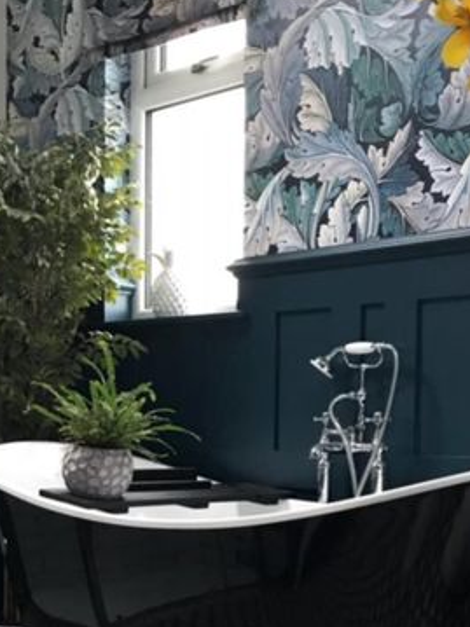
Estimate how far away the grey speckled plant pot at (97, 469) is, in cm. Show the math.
Edges: (60, 472), (133, 472)
Physical size ~ 19.7 cm
Size in the image = 133 - 60 = 73 px
Focal length ~ 1160 px
Depth = focal length * physical size / size in the image = 1160 * 19.7 / 73 = 313.0 cm
